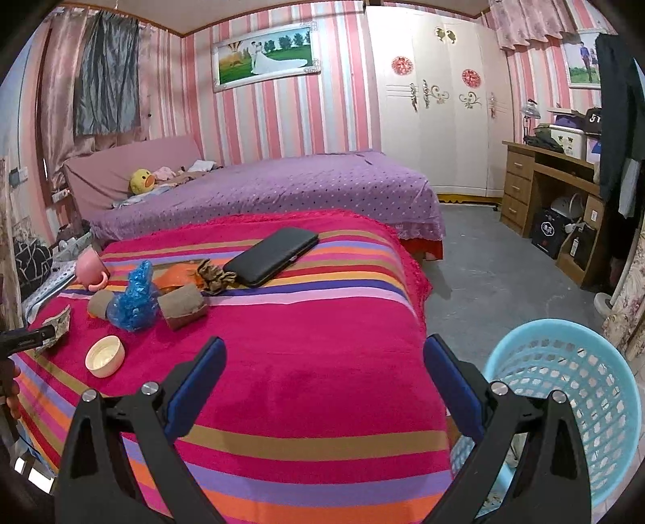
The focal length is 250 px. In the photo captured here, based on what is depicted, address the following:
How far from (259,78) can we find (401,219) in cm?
262.9

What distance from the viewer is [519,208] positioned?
1.52 meters

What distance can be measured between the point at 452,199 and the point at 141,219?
268.6 centimetres

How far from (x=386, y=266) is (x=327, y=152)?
2.74m

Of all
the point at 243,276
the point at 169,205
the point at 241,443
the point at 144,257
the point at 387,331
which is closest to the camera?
the point at 241,443

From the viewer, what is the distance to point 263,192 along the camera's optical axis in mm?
1052

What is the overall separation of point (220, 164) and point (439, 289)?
9.627 ft

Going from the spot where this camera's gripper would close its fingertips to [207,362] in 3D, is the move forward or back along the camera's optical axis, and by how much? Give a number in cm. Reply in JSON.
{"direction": "back", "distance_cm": 4.2}

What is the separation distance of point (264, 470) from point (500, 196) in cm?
302.5

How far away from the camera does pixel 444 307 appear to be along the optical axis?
0.98 m

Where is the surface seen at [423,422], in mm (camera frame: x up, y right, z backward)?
(-120, 75, -150)

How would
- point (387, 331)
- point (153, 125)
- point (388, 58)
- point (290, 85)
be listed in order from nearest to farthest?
1. point (387, 331)
2. point (388, 58)
3. point (153, 125)
4. point (290, 85)

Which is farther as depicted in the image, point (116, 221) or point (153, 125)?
point (153, 125)

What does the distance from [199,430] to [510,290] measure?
1.37 meters

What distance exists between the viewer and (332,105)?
2453 millimetres

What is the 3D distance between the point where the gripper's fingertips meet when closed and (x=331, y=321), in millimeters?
127

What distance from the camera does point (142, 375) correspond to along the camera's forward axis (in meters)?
0.19

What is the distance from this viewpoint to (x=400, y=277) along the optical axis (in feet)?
1.17

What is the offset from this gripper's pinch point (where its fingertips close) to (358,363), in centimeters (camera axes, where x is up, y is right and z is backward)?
(-4.9, 3.0, -7.4)

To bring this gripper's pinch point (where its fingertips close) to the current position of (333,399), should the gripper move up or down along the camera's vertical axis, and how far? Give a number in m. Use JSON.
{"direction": "down", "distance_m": 0.068}

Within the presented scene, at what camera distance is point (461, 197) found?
7.430 ft

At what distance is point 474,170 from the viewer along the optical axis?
6.918 ft

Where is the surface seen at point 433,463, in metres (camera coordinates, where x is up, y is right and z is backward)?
(-0.140, 0.077, -0.120)

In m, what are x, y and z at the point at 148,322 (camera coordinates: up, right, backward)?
(-0.072, -0.217, -0.246)

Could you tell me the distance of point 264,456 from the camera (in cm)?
13.3

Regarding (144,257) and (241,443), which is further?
(144,257)

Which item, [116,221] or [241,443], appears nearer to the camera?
[241,443]
